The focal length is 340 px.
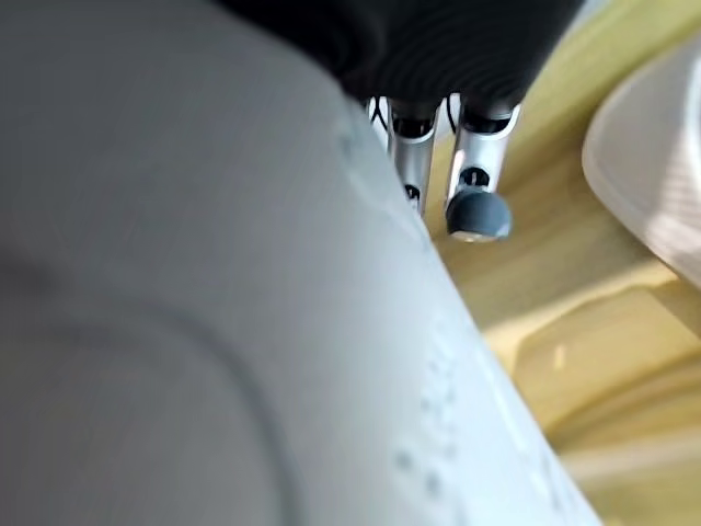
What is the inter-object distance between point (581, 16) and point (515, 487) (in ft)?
0.73

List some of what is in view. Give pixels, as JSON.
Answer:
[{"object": "grey slipper", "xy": [219, 328]}]

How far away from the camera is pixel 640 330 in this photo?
5.83 inches

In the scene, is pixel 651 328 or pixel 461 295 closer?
pixel 651 328

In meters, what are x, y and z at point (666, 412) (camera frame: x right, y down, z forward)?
(0.137, 0.055, 0.141)

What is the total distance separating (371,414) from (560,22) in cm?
7.0

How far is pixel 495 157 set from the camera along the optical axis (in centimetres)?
11.7

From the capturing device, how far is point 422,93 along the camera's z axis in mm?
68

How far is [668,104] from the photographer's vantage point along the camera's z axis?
14.2 centimetres

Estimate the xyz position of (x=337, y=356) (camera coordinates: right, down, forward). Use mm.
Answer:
(0, 12, 55)

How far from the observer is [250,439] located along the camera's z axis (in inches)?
1.82

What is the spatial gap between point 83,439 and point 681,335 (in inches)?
7.71

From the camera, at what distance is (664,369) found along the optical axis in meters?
0.14

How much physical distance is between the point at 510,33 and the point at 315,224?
0.04m

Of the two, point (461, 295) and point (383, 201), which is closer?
point (383, 201)

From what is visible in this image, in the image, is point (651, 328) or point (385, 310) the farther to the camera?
point (651, 328)

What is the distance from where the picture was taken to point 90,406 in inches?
1.73

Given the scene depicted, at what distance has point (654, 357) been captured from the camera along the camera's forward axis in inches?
5.55
